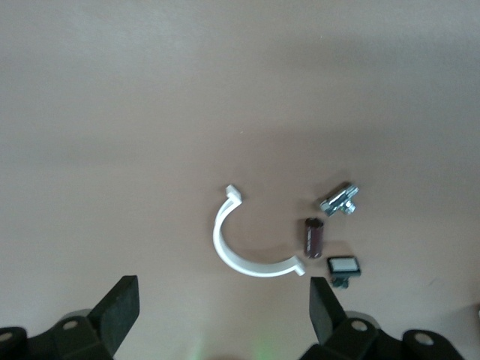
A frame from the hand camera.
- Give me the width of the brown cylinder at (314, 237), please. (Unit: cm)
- roughly 2.9 centimeters
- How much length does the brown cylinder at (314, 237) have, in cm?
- roughly 6.6 centimeters
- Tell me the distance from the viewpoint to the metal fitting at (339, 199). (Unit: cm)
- roughly 43.2 centimeters
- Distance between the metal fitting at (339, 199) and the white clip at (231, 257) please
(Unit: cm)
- roughly 20.0 centimeters
